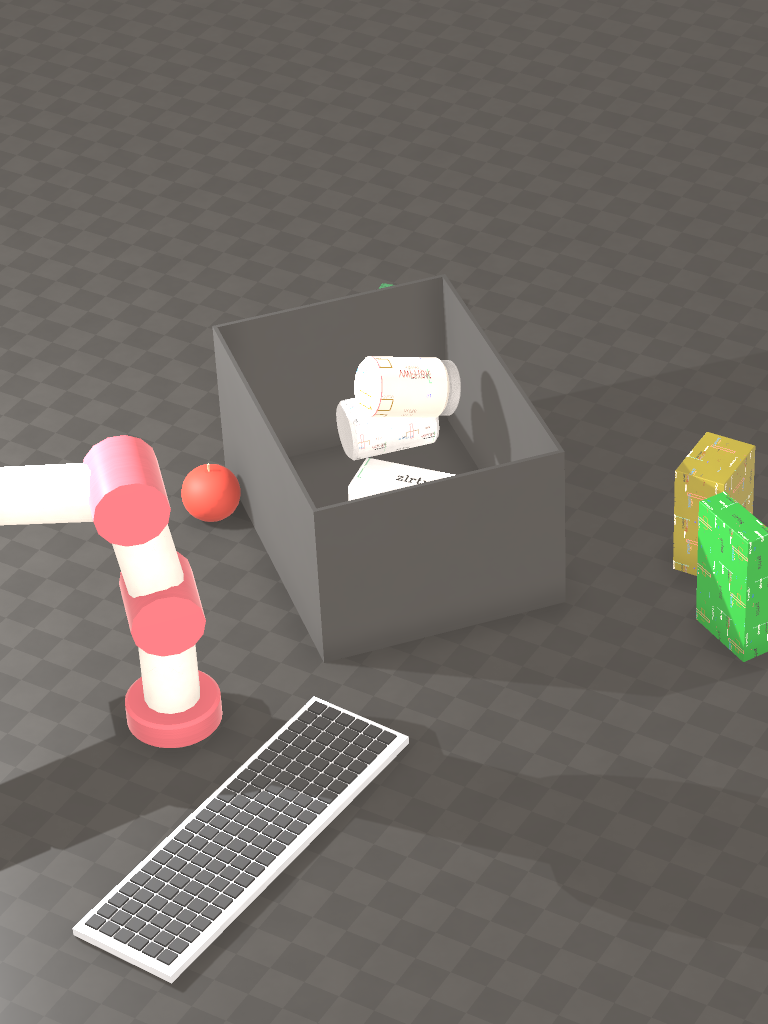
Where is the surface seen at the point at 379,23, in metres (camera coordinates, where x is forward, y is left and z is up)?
(4.745, 0.007, 0.760)

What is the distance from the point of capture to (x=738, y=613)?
136.47 inches

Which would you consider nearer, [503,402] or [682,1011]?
[682,1011]

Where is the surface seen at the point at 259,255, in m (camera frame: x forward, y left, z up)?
(4.228, 0.173, 0.356)

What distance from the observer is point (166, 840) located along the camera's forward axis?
129.22 inches

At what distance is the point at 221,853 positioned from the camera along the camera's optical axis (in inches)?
128.27

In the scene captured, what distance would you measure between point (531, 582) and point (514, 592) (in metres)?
0.02

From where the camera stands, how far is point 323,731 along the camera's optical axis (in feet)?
11.18

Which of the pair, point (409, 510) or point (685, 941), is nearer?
point (685, 941)

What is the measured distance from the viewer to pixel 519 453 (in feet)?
11.88

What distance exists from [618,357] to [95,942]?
121.0cm

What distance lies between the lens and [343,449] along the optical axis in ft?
12.64

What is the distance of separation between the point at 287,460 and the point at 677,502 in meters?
0.47

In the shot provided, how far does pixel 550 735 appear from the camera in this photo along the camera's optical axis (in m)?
3.41

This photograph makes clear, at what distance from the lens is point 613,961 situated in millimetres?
3131

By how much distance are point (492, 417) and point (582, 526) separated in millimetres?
173

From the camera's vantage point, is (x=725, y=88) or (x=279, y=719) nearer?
(x=279, y=719)

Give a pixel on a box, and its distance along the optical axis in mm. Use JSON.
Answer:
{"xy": [733, 576], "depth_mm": 3447}

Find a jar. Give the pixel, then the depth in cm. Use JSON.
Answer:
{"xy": [407, 387], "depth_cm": 360.4}
